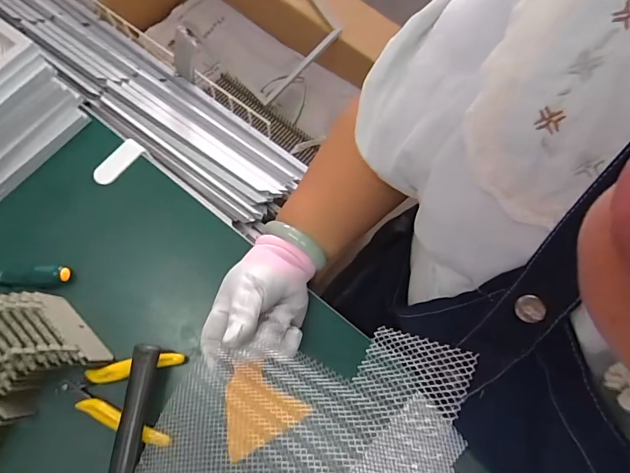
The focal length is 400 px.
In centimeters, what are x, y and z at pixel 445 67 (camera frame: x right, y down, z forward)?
(7.5, -9.7, 23.0)

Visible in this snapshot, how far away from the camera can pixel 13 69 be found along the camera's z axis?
0.39 m

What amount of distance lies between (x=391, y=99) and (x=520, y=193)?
128mm

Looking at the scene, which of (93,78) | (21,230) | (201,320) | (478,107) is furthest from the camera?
(93,78)

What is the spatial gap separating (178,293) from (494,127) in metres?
0.50

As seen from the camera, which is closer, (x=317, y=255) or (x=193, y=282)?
(x=317, y=255)

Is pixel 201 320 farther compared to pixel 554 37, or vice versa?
pixel 201 320

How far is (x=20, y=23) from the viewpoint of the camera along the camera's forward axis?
68.8 cm

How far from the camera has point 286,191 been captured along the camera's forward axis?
61.2cm

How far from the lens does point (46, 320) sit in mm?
352

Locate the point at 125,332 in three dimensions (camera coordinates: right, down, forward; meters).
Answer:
(-0.252, 0.129, 0.537)

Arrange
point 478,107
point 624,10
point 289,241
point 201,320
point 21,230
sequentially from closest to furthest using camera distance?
1. point 624,10
2. point 478,107
3. point 289,241
4. point 21,230
5. point 201,320

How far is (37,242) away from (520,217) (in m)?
0.55

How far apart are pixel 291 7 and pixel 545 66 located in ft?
2.43

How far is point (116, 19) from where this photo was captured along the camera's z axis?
758mm

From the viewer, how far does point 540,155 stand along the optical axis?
0.18m

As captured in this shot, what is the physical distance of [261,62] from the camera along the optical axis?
883 millimetres

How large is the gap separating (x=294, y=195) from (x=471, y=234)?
0.668 feet

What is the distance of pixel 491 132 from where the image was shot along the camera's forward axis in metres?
0.19

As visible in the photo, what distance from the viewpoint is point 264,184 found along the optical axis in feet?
1.98

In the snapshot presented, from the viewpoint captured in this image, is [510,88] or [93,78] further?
[93,78]

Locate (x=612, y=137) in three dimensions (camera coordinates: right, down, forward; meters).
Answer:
(0.121, -0.040, 0.164)

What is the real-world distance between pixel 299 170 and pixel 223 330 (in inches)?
13.72
